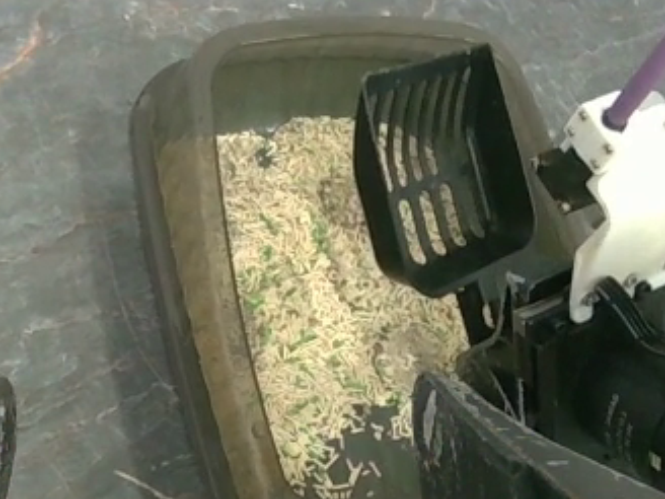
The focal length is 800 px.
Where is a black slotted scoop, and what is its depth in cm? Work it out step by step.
Location: (438, 173)
Opposite edges: (412, 66), (467, 283)
Size in pixels = sqrt((467 - 412)^2 + (283 - 66)^2) = 224 px
True size ≈ 11.7 cm
Depth = focal length * true size / size in pixels = 800 * 11.7 / 224 = 41.8 cm
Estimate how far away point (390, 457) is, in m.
0.476
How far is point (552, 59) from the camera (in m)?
0.663
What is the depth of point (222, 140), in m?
0.534
